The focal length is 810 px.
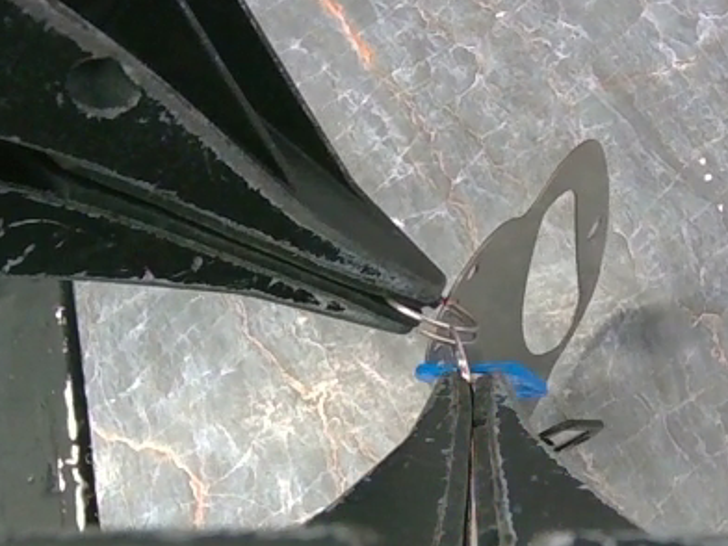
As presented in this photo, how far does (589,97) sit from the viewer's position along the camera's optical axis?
0.336m

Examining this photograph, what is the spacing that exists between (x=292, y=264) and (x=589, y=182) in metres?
0.213

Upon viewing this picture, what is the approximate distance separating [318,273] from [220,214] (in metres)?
0.023

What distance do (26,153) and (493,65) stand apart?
0.271 m

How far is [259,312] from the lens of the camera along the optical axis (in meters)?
0.365

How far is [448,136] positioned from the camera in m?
0.355

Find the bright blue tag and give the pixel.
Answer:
(502, 379)

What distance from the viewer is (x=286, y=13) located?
40.5cm

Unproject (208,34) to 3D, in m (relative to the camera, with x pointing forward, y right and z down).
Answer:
(0.163, -0.029, -0.046)

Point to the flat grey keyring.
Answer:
(545, 262)

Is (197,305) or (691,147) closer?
(691,147)

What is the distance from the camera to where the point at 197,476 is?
0.354m

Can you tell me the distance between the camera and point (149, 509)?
35.8 centimetres

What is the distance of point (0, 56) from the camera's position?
0.329 feet

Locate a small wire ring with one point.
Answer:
(442, 327)

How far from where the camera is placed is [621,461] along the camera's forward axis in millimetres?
292

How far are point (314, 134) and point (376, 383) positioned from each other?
7.33 inches

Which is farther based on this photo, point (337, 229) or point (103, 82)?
point (337, 229)

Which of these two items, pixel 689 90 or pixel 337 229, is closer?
pixel 337 229

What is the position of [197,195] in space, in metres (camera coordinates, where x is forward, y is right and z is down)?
(0.127, -0.024, -0.012)
